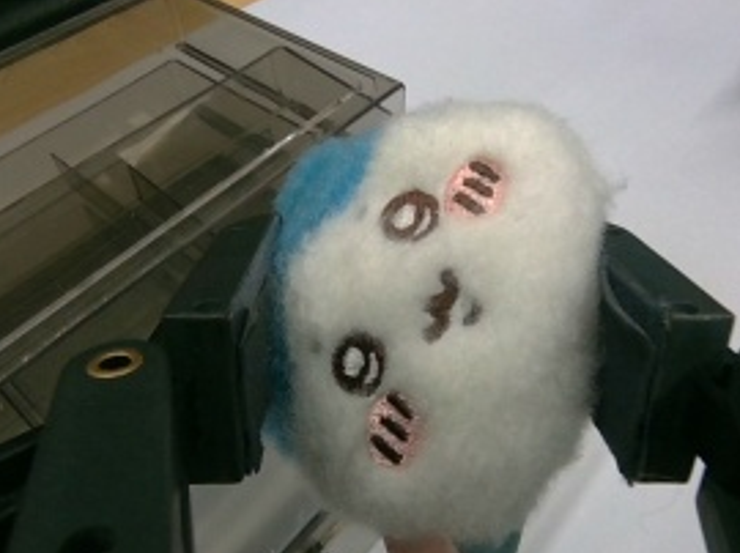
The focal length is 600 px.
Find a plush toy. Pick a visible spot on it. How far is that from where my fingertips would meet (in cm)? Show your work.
Where the fingertips would meet: pixel (428, 292), depth ≈ 11.2 cm
Plush toy: pixel (442, 209), depth ≈ 9.1 cm
Forward = object depth - fingertip depth = 9.1 - 11.2 = -2.1 cm
Right of the fingertips ≈ 0.0 cm
Down from the fingertips ≈ -1.3 cm
Straight-line distance = √(forward² + right² + down²) = √((-2.1)² + 0.0² + (-1.3)²) = 2.5 cm
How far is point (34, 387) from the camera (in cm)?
15.0
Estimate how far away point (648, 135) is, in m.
0.351
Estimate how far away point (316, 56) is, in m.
0.220
